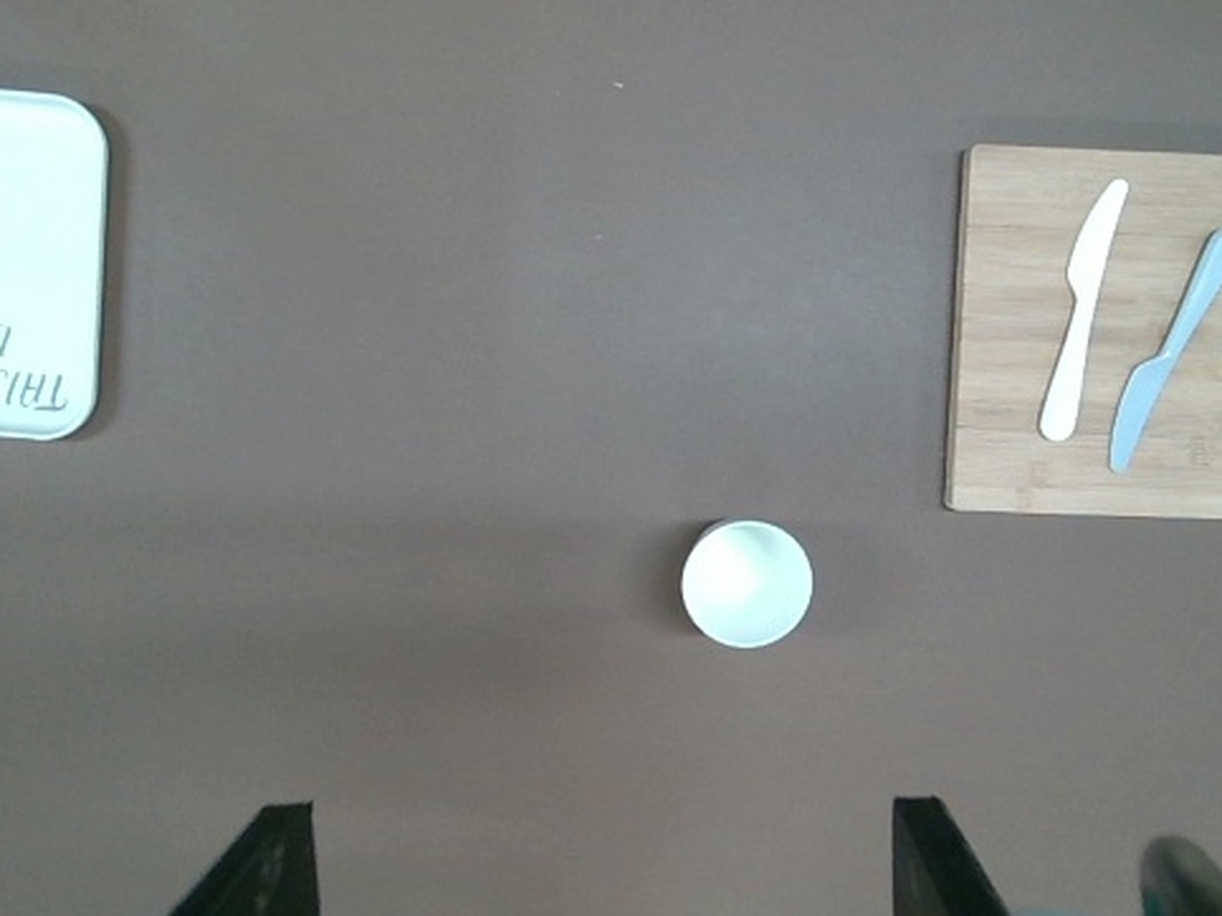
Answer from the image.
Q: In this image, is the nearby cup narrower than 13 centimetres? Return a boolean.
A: True
